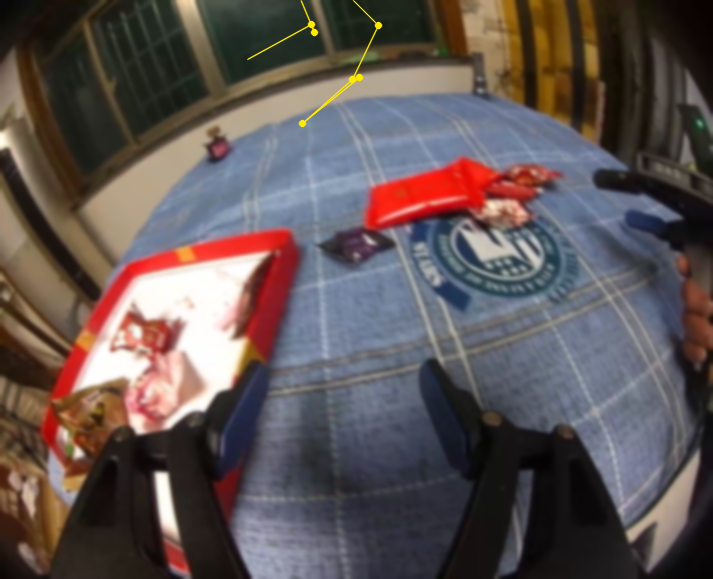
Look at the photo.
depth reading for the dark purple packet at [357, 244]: 8.7 inches.
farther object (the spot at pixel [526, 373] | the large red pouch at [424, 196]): The large red pouch at [424, 196].
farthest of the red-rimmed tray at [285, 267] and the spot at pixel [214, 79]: The spot at pixel [214, 79].
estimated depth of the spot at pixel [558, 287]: 6.4 inches.
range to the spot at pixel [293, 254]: 9.3 inches.
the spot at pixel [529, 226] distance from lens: 8.3 inches.
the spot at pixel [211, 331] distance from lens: 8.0 inches.
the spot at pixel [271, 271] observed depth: 7.7 inches.
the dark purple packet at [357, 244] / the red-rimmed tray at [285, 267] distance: 2.4 inches.
